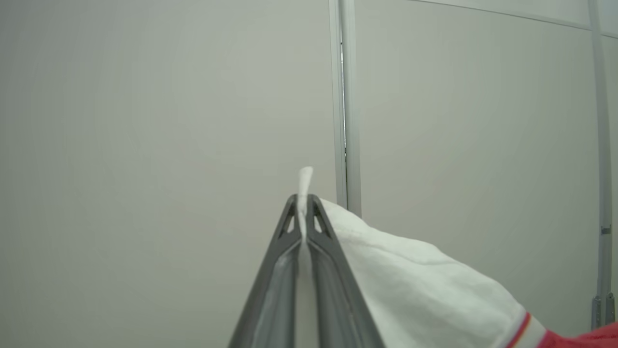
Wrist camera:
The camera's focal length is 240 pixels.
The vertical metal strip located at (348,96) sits 26.1 inches from the camera.
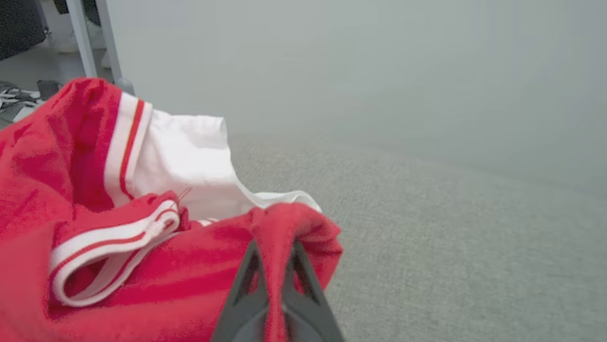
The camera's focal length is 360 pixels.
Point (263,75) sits 27.7 inches from the camera.
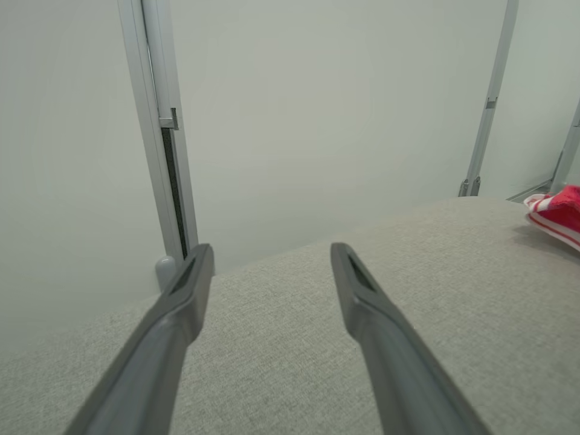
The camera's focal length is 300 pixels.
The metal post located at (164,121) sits 19.5 inches from the camera.
